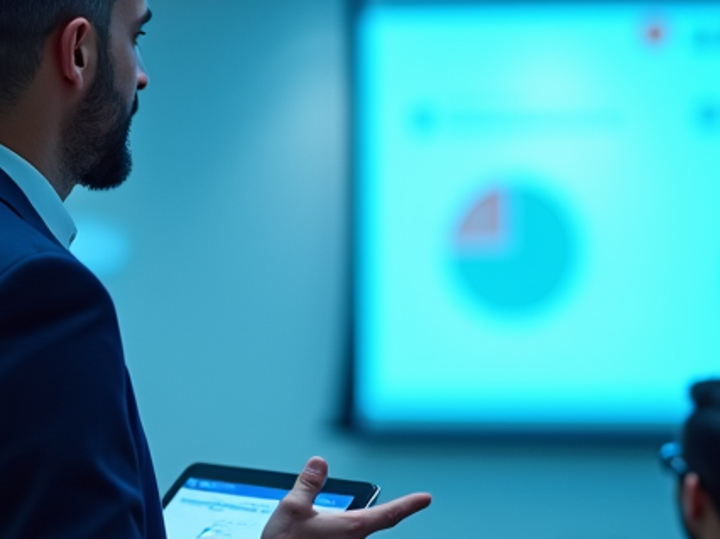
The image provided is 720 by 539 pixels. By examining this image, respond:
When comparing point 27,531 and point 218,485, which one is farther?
point 218,485

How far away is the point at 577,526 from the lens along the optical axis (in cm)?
748

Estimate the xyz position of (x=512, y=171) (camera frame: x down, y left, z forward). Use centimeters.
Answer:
(-43, -68, 753)

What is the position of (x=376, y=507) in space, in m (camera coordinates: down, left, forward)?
(0.19, -0.01, 1.37)

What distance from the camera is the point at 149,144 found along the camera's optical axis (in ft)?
25.5

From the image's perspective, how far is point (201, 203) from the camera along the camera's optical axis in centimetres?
777

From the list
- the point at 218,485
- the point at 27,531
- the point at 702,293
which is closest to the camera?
the point at 27,531

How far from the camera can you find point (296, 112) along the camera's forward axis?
25.3 feet

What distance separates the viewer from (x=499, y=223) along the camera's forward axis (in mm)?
7507

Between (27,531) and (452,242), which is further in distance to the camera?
(452,242)

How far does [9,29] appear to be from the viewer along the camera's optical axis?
4.30ft

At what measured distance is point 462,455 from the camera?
757 cm

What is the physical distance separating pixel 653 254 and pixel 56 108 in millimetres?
6277

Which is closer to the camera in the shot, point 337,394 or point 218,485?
point 218,485

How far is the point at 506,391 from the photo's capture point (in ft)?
24.6

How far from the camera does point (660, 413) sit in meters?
7.40

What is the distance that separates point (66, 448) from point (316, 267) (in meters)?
6.56

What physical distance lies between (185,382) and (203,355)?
5.9 inches

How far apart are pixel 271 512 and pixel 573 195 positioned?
614 cm

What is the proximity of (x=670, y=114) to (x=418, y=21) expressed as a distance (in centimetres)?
119

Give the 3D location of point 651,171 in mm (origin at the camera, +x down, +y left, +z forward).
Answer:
(-428, -1275, 7455)

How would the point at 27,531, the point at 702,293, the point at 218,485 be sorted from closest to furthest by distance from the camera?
the point at 27,531 → the point at 218,485 → the point at 702,293

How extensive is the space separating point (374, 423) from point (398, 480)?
0.28 m
